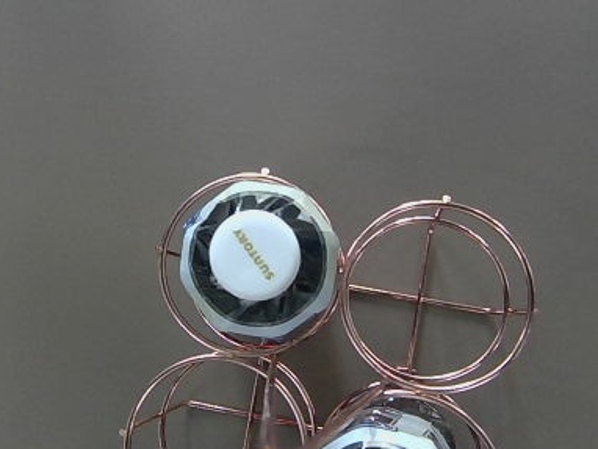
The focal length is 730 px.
Q1. In this picture, how far from the camera is the point at 395,210? Use a full sentence.
A1. Relative to the camera, the point at 395,210 sits at a depth of 45.1 cm.

Q2. Which of the point at 215,285 or the point at 168,298 is the shorter distance from the camera? Use a full sentence.
A2. Of the two, the point at 215,285 and the point at 168,298, the one nearest the camera is the point at 215,285.

Q3. In this picture, how far from the camera is the point at 210,69? Use a full sentence.
A3. The camera is separated from the point at 210,69 by 47.7 cm.

Q4. What is the Euclidean distance between the point at 215,285 and the point at 168,298? Use a full sentence.
A4. The estimated distance from the point at 168,298 to the point at 215,285 is 19.0 cm.

Q5. Given 70 cm, is the point at 453,3 nearer the camera than that?
A5. yep

Q6. Please report the distance between the lens and the point at 470,247. Use a full sentence.
A6. From the lens, the point at 470,247 is about 44.8 cm away.

Q7. Please tell me the depth of the point at 435,308 as seen from the camera. Use a full sentence.
A7. In this image, the depth of the point at 435,308 is roughly 44.5 cm.

